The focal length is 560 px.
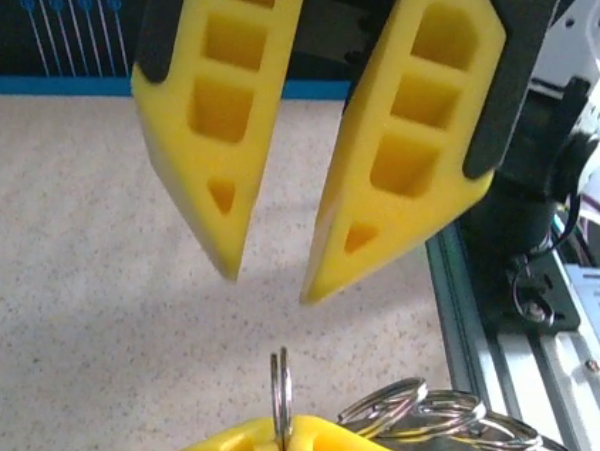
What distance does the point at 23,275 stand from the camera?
0.44 m

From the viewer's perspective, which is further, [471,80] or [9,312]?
[9,312]

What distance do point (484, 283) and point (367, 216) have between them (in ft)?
1.19

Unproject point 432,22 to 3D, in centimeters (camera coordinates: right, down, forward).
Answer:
(2.4, -3.7, 10.3)

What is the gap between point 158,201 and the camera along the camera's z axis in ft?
1.70

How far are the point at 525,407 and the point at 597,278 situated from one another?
0.15 metres

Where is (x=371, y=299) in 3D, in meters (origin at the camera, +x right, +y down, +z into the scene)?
(0.055, 0.057, 0.430)

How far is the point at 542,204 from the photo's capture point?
0.42 m

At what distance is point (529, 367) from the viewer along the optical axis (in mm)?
384

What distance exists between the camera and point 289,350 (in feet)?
1.28

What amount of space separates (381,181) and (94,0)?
0.68 metres

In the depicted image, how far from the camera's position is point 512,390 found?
37.0 centimetres

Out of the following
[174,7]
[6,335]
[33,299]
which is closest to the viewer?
[174,7]

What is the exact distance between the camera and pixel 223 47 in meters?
0.10

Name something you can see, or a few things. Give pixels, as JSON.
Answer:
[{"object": "keyring", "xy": [279, 391]}]

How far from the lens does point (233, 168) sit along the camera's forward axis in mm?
97

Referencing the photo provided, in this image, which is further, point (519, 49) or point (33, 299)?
point (33, 299)

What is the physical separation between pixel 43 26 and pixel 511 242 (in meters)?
0.61
